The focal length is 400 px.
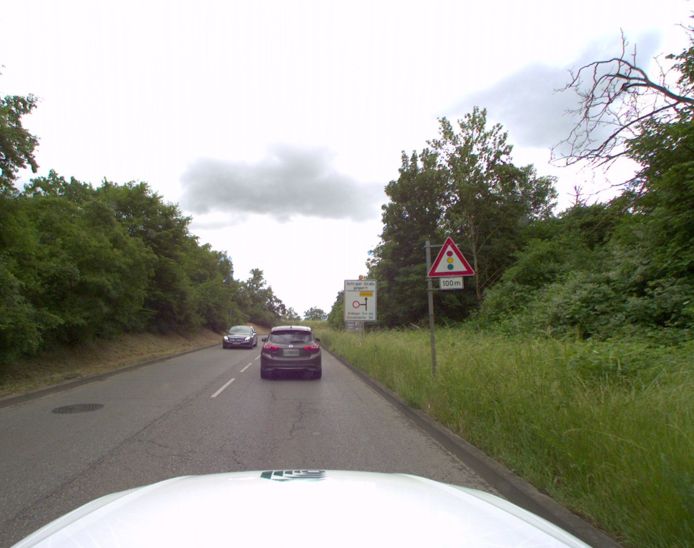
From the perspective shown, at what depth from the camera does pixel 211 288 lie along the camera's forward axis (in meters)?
31.2

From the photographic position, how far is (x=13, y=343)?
8.23 m

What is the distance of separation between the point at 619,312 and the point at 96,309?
15410 millimetres

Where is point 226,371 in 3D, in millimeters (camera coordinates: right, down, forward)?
(-4020, 3168, 12323)

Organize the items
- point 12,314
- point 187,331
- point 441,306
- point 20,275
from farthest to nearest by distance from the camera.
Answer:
point 441,306 > point 187,331 > point 20,275 > point 12,314

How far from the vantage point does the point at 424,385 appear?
262 inches

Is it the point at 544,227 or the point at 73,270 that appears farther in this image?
the point at 544,227

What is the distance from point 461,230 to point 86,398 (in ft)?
88.4

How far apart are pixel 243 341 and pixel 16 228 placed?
51.4ft

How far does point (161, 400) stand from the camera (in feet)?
24.1

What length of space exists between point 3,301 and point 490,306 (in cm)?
1880

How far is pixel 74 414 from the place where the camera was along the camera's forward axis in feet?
19.7

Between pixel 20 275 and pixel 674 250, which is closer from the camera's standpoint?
pixel 20 275

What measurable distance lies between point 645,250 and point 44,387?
53.4 feet

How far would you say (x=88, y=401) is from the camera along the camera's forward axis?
708 centimetres

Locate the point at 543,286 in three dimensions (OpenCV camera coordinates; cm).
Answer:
(865, 69, 1962)

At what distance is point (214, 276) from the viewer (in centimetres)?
3309

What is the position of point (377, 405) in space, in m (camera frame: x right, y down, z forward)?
(0.54, 2.50, 7.57)

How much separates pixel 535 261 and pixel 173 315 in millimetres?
19835

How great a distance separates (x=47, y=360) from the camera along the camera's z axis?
1060 cm

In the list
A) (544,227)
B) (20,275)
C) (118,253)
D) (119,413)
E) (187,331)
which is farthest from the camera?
(544,227)

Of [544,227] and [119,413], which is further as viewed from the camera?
[544,227]

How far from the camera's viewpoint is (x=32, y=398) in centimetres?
702
